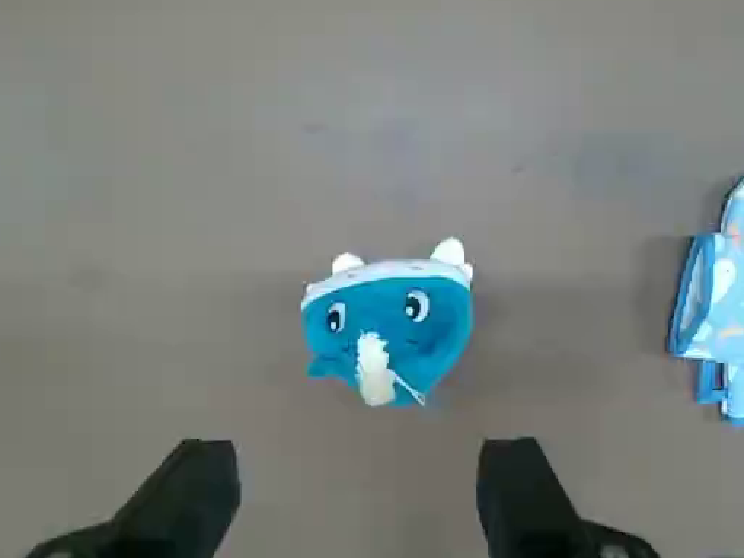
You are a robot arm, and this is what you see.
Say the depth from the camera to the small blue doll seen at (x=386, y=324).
I'd say 41.3 cm.
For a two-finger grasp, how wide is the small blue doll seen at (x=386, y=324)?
It's about 13.2 cm across.
